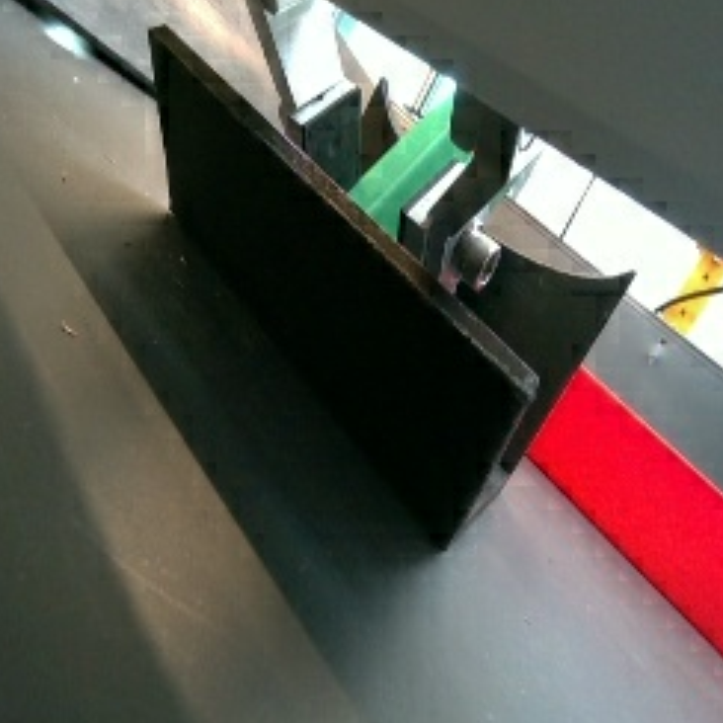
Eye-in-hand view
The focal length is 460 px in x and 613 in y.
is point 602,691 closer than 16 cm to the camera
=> Yes
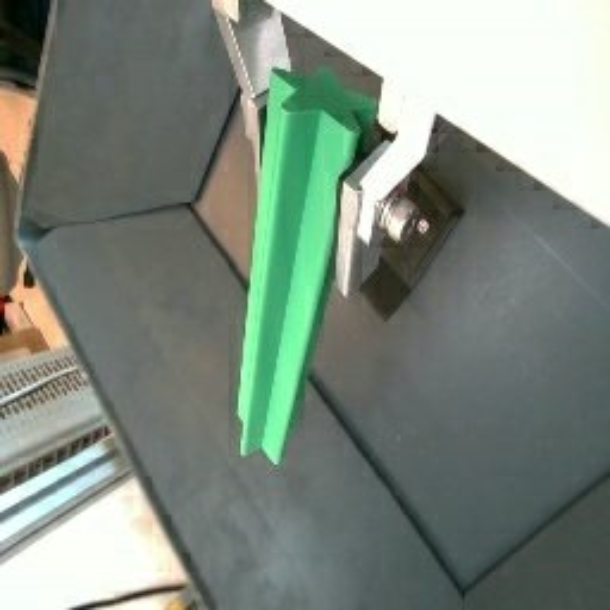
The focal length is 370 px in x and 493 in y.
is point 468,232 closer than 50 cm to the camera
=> Yes
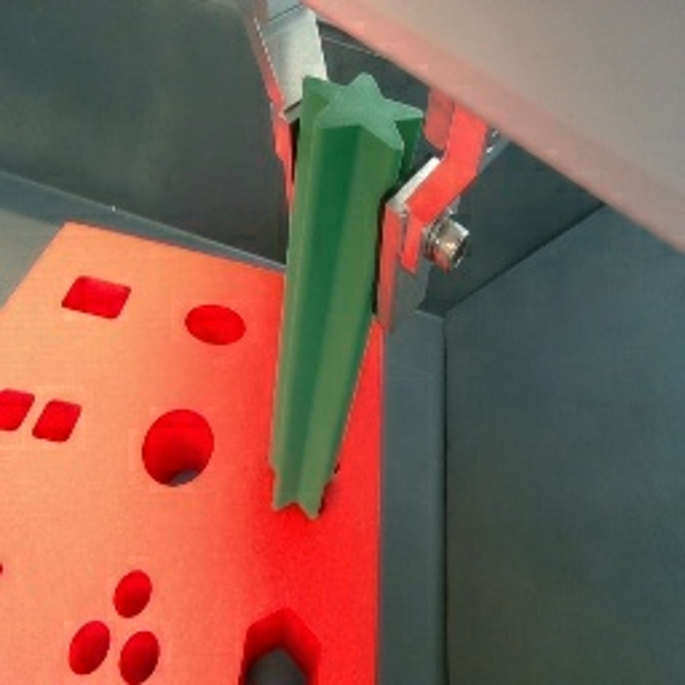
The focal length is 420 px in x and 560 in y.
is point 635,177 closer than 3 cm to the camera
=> No
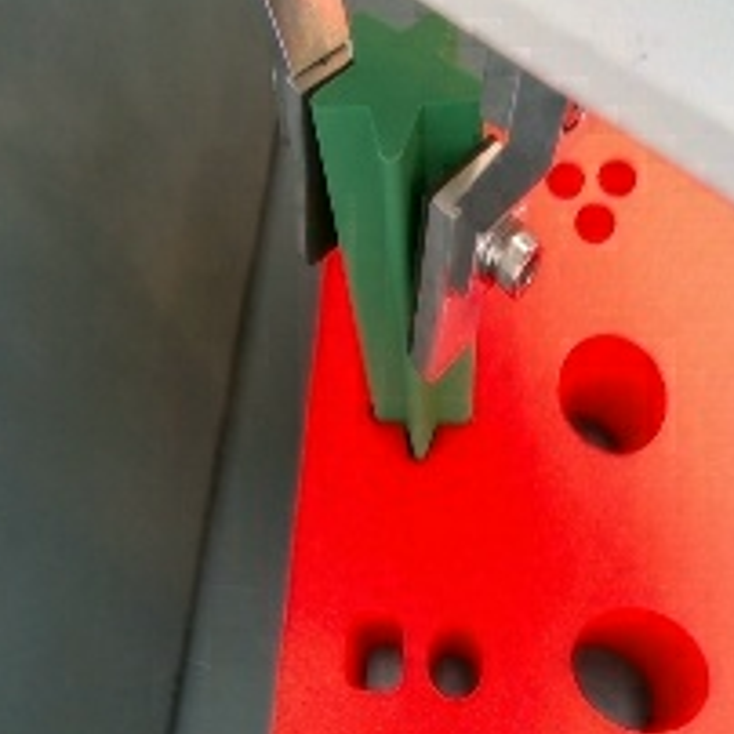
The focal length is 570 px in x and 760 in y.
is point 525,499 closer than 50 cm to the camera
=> Yes
